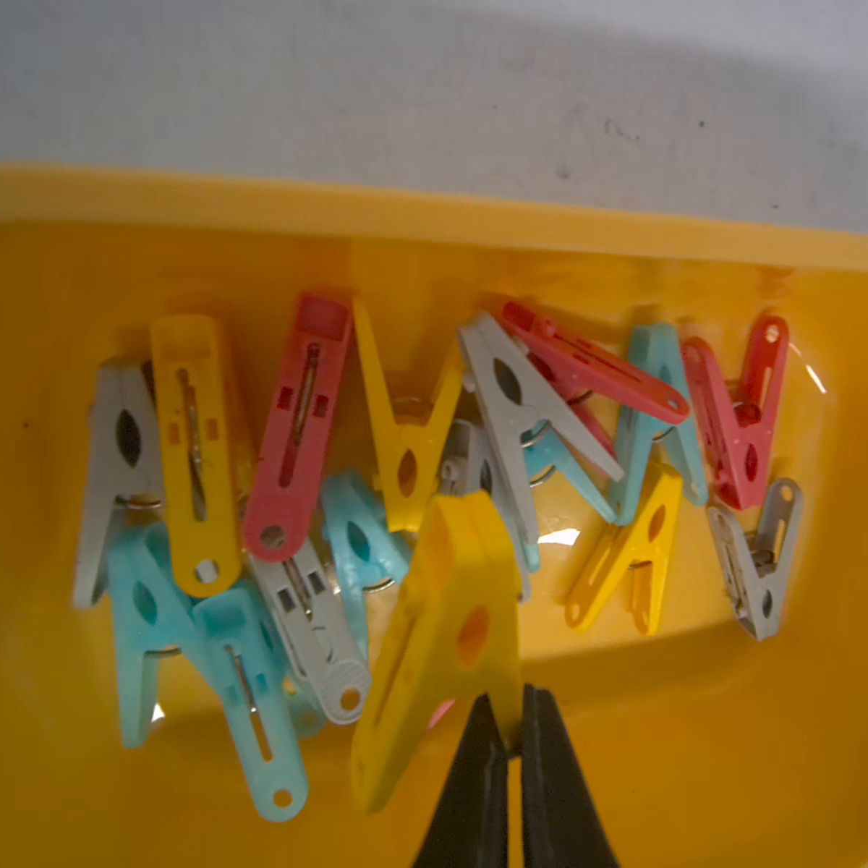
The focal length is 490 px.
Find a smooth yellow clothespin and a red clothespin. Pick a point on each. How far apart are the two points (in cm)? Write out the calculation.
Smooth yellow clothespin: at (205, 438), depth ≈ 9.8 cm
Red clothespin: at (283, 498), depth ≈ 10.0 cm
Offset in the image plane ≈ 1.9 cm
Depth offset = 10.0 − 9.8 = 0.2 cm
Straight-line distance = √(offset in the image plane² + depth offset²) = √(1.9² + 0.2²) = 1.9 cm
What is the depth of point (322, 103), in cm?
10.8
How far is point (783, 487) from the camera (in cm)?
16.0
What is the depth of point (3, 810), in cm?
10.0
